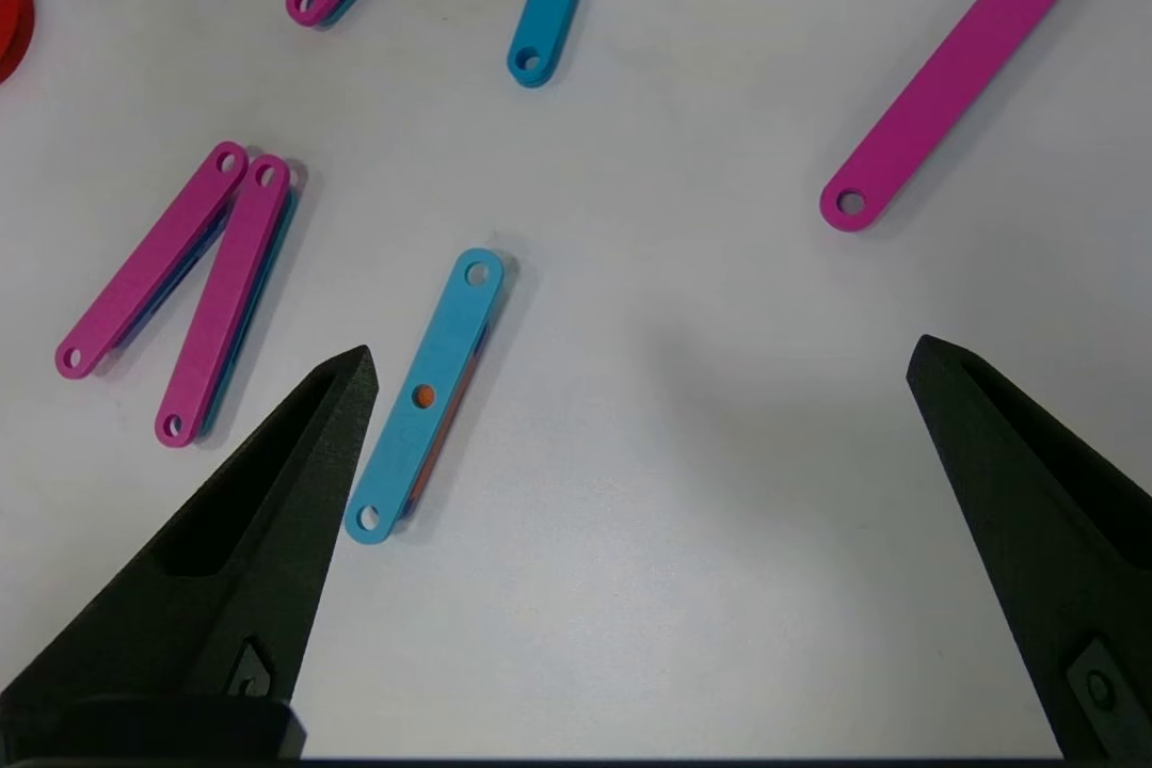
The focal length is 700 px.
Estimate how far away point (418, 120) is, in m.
0.287
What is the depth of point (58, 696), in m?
0.062
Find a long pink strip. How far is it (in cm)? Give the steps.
Pixel: (174, 236)
Opposite edges: (64, 375), (242, 148)
Span in the image = √((242 − 64)² + (375 − 148)²) = 288 px
Real span ≈ 13.0 cm
Depth = focal length × real span ÷ span in the image = 700 × 13.0 ÷ 288 = 31.6 cm
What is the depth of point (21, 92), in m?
0.345
